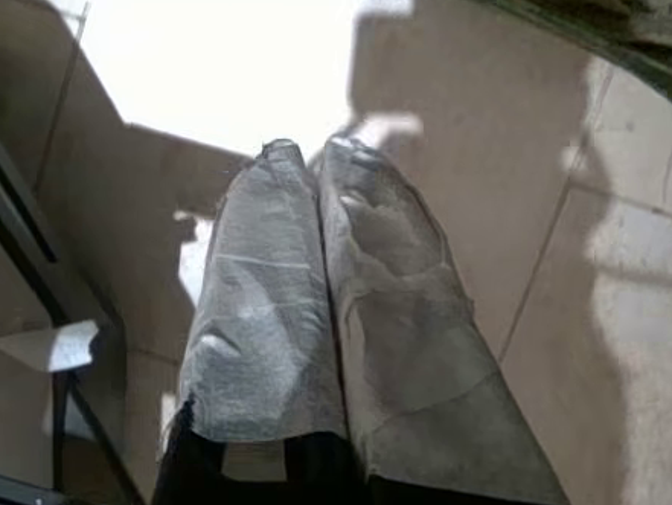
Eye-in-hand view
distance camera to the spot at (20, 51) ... 63.3 centimeters
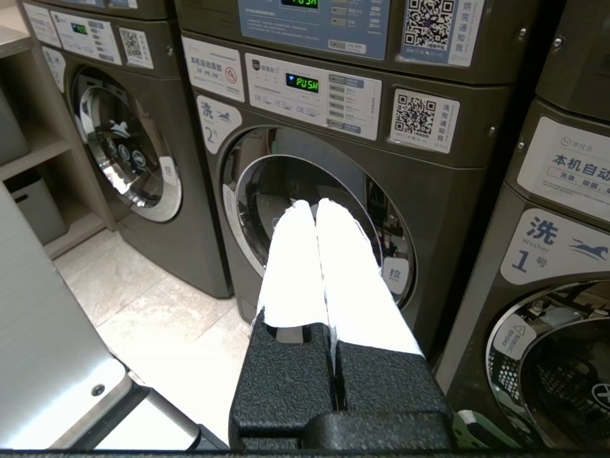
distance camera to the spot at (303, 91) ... 73.7 centimeters
